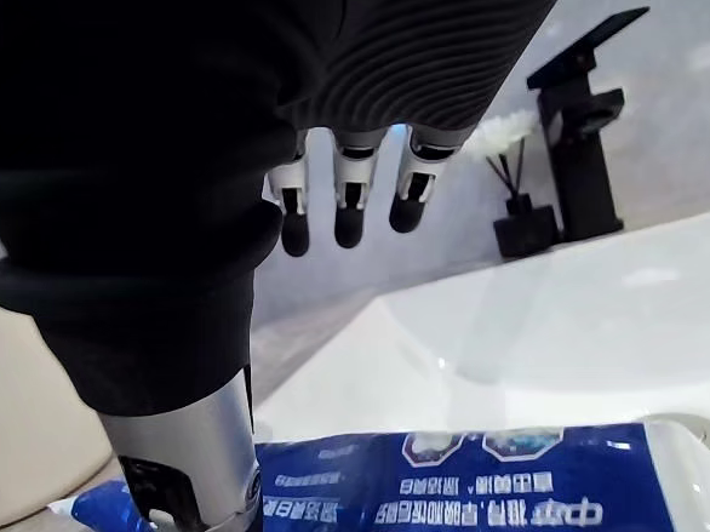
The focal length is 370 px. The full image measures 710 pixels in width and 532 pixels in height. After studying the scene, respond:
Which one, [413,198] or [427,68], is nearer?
[427,68]

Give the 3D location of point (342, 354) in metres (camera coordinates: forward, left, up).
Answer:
(0.333, 0.012, -0.081)

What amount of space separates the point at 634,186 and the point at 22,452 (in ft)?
1.848

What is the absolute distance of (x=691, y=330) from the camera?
0.303m

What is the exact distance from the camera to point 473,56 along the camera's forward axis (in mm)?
67

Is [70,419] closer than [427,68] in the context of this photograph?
No

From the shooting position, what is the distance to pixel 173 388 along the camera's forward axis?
59 millimetres

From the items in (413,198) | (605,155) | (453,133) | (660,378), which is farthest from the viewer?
(605,155)

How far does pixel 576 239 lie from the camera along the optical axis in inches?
16.88

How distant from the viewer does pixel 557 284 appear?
13.92 inches

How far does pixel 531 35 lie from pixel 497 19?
0.046 feet

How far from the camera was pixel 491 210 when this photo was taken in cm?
47.7

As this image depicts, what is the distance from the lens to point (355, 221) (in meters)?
0.161

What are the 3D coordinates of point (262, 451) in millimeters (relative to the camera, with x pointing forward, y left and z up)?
(115, 30, -60)

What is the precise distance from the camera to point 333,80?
0.065 metres

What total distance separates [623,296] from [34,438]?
1.438 feet

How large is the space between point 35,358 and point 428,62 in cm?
26.5

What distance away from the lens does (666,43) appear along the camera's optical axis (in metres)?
0.382

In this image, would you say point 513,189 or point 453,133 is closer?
point 453,133

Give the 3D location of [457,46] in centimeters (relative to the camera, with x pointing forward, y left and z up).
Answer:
(6.4, -1.7, 3.7)

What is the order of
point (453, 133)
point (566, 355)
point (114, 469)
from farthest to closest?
point (566, 355) → point (114, 469) → point (453, 133)

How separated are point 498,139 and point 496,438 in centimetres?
44.6

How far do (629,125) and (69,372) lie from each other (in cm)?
51.7
